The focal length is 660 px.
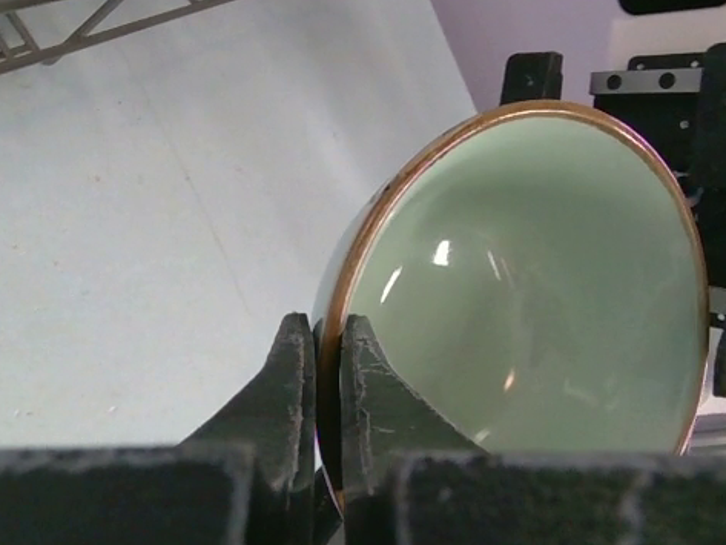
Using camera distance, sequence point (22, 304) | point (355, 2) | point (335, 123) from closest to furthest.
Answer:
point (22, 304) → point (335, 123) → point (355, 2)

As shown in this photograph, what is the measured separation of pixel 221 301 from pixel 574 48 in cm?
53.9

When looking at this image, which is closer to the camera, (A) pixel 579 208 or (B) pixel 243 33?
(A) pixel 579 208

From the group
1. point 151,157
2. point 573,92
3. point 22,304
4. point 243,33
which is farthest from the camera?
point 573,92

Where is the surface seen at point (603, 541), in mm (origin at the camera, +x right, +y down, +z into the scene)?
(12, 13, 32)

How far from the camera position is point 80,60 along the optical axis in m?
0.318

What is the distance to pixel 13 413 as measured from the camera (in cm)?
25.3

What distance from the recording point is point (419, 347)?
0.567 feet

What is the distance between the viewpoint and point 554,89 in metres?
0.259

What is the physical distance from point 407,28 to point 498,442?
1.729 ft

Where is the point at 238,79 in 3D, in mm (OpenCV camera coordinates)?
(-79, -122, 410)

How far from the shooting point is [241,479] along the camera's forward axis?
37 mm

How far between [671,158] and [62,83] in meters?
0.269

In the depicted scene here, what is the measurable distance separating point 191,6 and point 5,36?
111 mm

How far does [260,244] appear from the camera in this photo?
1.272ft

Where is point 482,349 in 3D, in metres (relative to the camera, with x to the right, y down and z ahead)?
(0.032, 0.021, 0.182)

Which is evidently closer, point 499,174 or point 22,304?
point 499,174

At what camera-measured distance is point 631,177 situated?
16.5cm

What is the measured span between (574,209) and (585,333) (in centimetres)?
3.7

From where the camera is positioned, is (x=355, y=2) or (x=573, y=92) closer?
(x=355, y=2)

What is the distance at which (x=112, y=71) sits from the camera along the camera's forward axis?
1.090 feet

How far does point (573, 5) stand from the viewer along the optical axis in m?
0.698

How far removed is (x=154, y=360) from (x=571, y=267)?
207 millimetres
